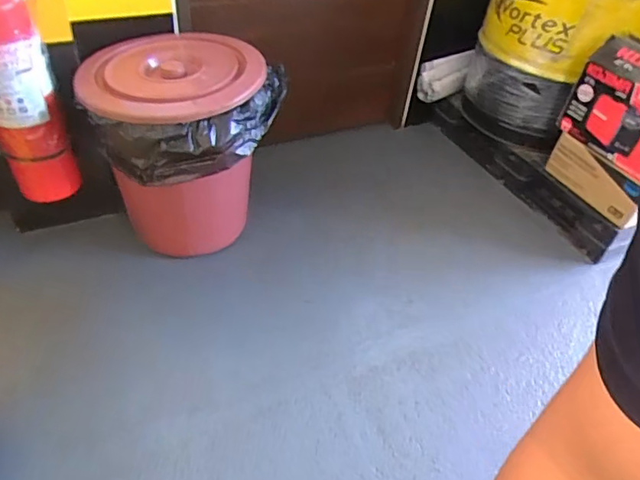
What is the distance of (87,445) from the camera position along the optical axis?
112.7 cm

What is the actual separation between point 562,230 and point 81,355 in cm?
157.4

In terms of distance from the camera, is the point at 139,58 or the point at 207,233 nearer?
the point at 139,58

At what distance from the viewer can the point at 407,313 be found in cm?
149.2

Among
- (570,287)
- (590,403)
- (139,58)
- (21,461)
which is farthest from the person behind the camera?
(570,287)

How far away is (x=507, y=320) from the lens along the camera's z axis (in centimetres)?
147.4

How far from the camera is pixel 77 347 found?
4.163 ft

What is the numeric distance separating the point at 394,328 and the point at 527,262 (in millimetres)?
604

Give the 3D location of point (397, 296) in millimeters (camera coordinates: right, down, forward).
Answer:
(241, 178, 1532)

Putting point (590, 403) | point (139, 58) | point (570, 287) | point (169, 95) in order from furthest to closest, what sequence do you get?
1. point (570, 287)
2. point (139, 58)
3. point (169, 95)
4. point (590, 403)

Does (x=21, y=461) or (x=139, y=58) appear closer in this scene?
(x=21, y=461)

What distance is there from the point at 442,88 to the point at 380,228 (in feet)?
2.235

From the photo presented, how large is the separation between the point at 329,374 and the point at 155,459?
46.2 cm

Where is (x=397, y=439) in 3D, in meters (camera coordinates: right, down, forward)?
(0.187, 0.478, 1.178)

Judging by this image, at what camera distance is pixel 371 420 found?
1.206m

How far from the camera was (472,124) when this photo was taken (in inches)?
78.67

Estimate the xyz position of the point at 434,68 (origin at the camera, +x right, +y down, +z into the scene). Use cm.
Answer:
(47.9, -71.7, 205.1)

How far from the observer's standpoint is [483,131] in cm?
195.1

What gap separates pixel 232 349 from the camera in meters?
1.368

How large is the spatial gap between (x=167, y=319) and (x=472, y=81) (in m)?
1.438

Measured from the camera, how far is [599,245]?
162.7 cm

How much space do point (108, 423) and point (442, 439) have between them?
80.1 centimetres

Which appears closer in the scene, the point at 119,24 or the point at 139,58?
the point at 139,58
